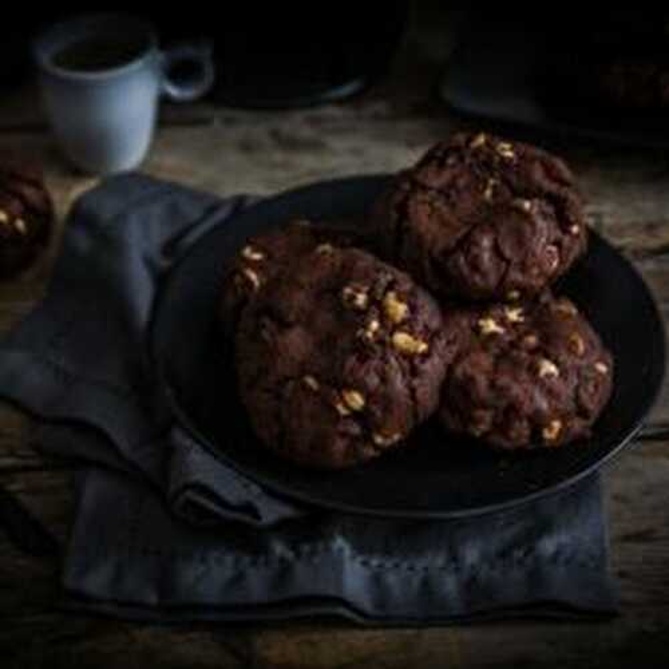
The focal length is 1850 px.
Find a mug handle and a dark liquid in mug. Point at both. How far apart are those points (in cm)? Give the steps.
Mug handle: at (193, 82), depth ≈ 96.1 cm
Dark liquid in mug: at (99, 52), depth ≈ 91.7 cm
Offset across the image ≈ 4.4 cm
Depth offset = 96.1 - 91.7 = 4.4 cm
Straight-line distance = √(offset across the image² + depth offset²) = √(4.4² + 4.4²) = 6.2 cm
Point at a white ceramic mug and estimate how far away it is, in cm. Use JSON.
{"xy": [113, 86], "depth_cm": 88.4}
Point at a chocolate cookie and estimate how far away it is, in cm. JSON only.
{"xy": [340, 359], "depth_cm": 72.1}
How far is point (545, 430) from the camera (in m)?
0.72
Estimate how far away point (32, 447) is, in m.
0.79
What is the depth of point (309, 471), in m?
0.72
